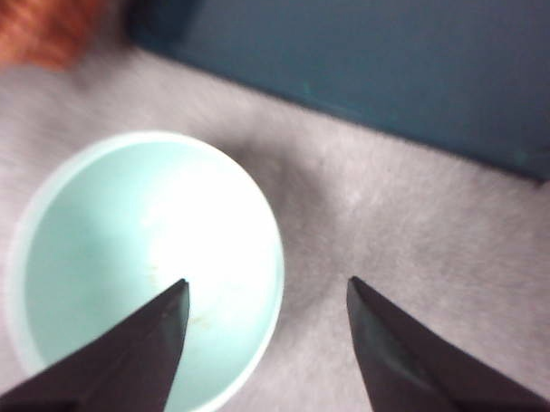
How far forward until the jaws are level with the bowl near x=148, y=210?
I'd say 0.099 m.

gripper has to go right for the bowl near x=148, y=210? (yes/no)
No

